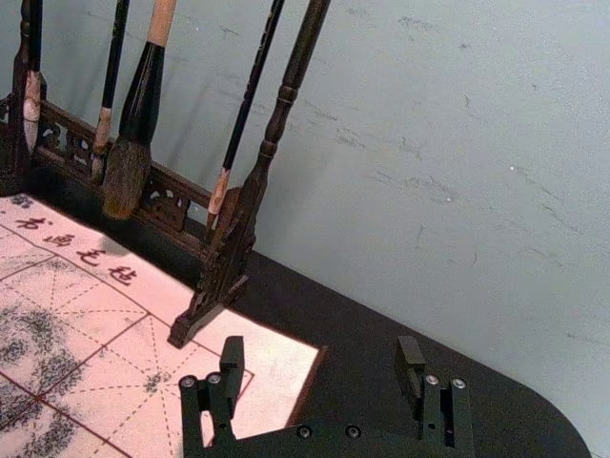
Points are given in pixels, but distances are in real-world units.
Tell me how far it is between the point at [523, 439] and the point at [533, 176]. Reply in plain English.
Looks like 235 mm.
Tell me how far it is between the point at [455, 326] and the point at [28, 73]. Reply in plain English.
Looks like 474 mm.
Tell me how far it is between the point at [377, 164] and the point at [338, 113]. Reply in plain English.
Looks like 65 mm.
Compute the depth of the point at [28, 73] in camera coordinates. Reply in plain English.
Roughly 317 mm.
